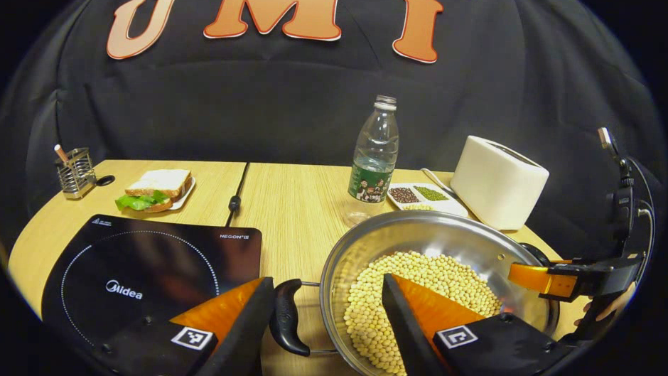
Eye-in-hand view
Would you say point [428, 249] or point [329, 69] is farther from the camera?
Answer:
Point [329, 69].
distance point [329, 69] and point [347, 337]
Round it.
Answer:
Roughly 24 in.
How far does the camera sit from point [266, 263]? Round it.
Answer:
Roughly 10 in.
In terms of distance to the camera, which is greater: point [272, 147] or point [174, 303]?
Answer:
Point [272, 147].
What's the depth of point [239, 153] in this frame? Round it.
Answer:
Roughly 23 in.
